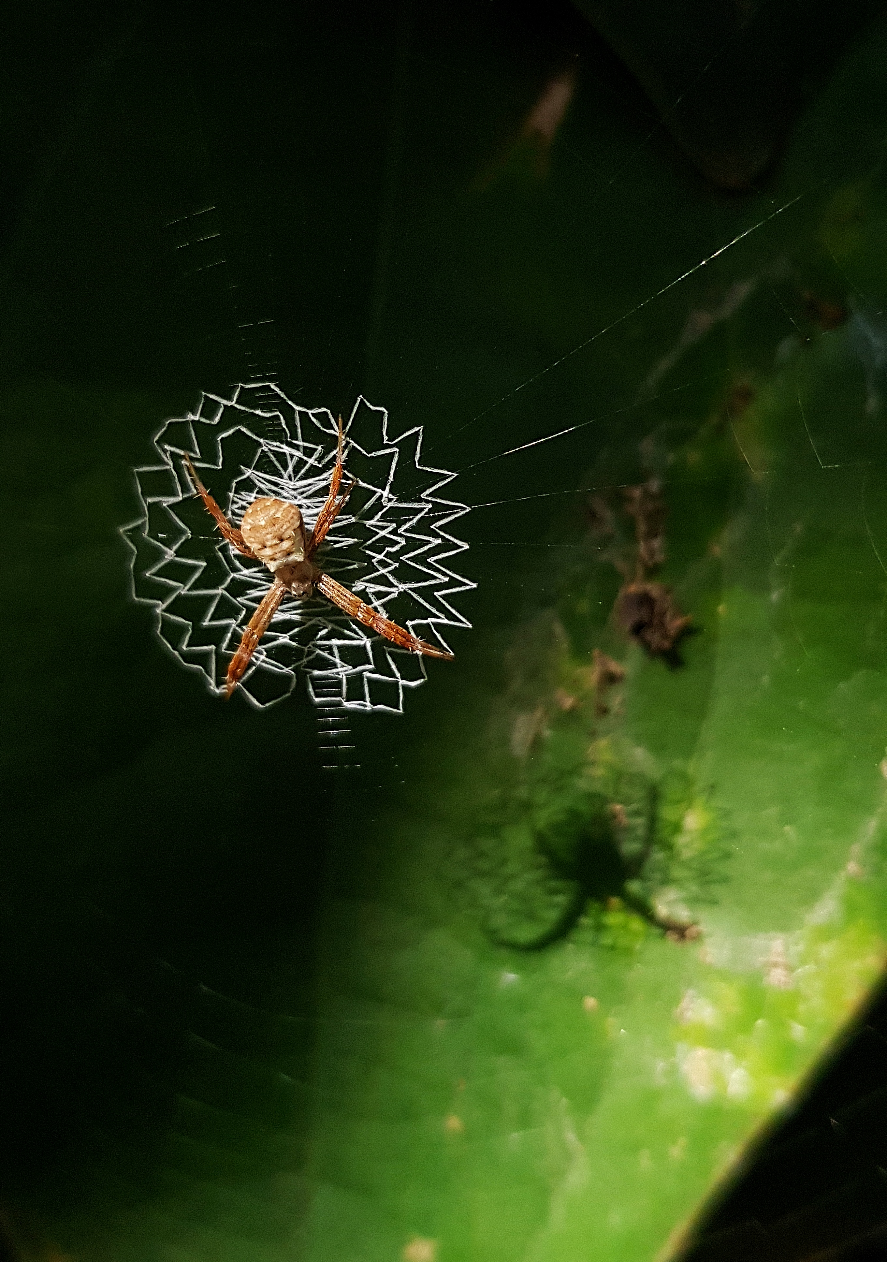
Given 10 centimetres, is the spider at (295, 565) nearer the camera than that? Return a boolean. True
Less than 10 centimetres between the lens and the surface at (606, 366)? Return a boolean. True
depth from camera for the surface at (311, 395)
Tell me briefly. It's 6.1 centimetres away.
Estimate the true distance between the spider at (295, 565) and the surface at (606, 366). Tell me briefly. roughly 2.7 centimetres
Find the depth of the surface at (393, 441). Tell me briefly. About 6.0 centimetres.
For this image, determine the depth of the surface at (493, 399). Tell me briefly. Close to 5.7 centimetres.
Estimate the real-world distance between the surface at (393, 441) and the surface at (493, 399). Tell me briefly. They're about 0.7 centimetres apart.
